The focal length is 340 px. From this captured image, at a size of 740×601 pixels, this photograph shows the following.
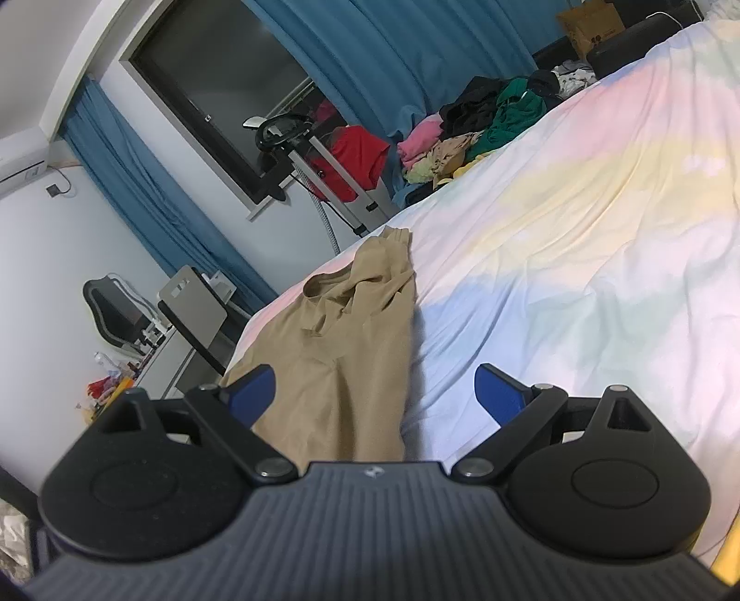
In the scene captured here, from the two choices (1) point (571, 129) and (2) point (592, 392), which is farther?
(1) point (571, 129)

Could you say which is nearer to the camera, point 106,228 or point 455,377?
point 455,377

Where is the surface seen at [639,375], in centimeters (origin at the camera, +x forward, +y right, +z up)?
(18.1, 18.2, -6.1)

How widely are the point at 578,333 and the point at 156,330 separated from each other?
1948 millimetres

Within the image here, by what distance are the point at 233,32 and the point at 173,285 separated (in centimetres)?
143.0

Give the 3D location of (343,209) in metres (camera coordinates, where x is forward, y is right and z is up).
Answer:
(1.237, -0.118, 0.285)

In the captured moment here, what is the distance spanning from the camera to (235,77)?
5.144 feet

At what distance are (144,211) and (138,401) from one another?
2234 millimetres

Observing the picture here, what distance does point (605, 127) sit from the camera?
1.364 feet

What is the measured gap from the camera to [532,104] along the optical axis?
968 millimetres

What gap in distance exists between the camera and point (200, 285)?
60.89 inches

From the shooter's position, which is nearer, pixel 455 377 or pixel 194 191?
pixel 455 377

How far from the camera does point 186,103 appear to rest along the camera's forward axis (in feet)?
5.340

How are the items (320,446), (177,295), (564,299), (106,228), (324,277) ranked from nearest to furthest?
1. (564,299)
2. (320,446)
3. (324,277)
4. (177,295)
5. (106,228)

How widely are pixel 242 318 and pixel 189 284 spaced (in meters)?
0.428

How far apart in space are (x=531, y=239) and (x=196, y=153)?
1943mm

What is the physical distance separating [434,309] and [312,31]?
1541 mm

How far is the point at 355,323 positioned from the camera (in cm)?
47.9

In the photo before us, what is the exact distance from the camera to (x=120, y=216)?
1.757 metres

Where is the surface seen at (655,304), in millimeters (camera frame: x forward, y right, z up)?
(206, 221, -14)

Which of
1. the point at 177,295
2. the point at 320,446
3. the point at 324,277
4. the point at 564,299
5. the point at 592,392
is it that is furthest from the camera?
the point at 177,295

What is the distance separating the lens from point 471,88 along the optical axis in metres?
1.332

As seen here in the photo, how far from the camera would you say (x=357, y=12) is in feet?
3.994
